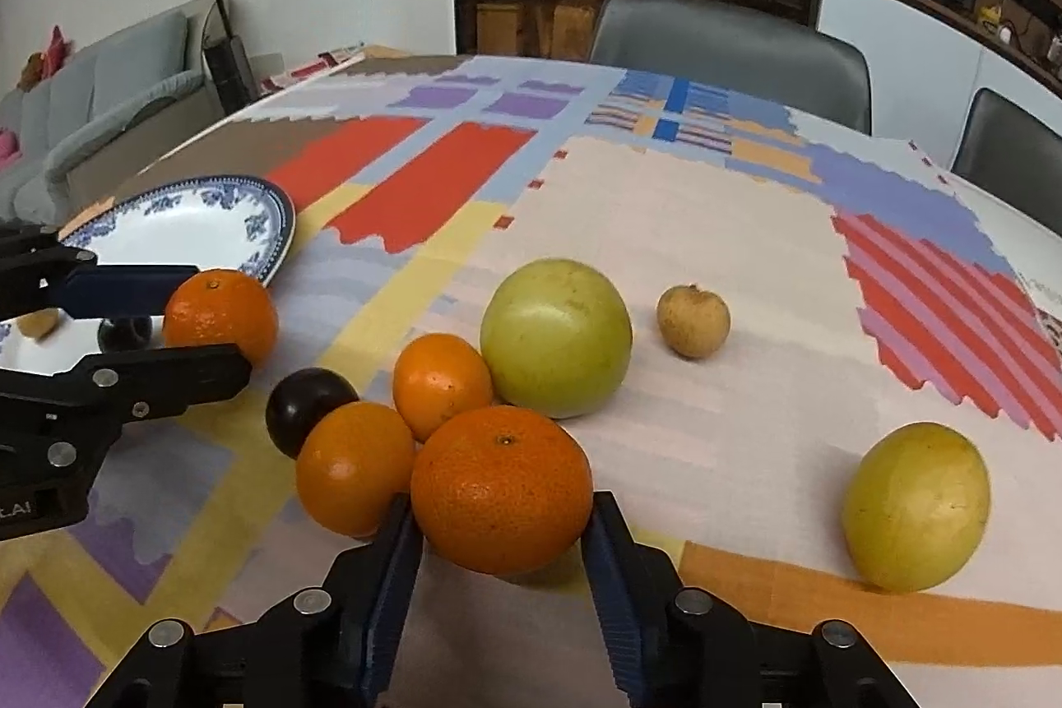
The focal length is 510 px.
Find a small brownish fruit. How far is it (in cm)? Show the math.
Pixel: (693, 321)
Edge pixels: (693, 284), (693, 360)
Size in the image = 360 − 284 = 76 px
Physical size ≈ 2.7 cm
Depth = focal length × physical size ÷ size in the image = 510 × 2.7 ÷ 76 = 18.1 cm
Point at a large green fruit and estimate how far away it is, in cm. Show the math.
Pixel: (555, 339)
Edge pixels: (485, 311), (628, 362)
Size in the image = √((628 − 485)² + (362 − 311)²) = 152 px
Physical size ≈ 4.5 cm
Depth = focal length × physical size ÷ size in the image = 510 × 4.5 ÷ 152 = 15.1 cm
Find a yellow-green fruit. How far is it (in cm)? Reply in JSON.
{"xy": [914, 506], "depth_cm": 9.6}
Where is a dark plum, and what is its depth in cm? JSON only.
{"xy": [308, 410], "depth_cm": 13.8}
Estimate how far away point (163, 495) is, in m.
0.14
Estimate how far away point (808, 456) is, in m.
0.15
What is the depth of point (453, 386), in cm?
14.0
